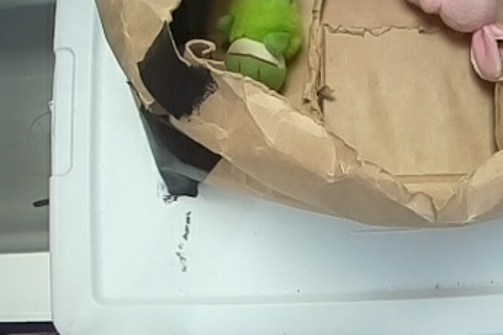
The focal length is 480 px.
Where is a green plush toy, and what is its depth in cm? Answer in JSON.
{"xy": [261, 25], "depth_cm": 26.0}
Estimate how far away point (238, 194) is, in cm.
28.9
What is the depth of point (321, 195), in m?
0.178
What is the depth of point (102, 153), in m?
0.295
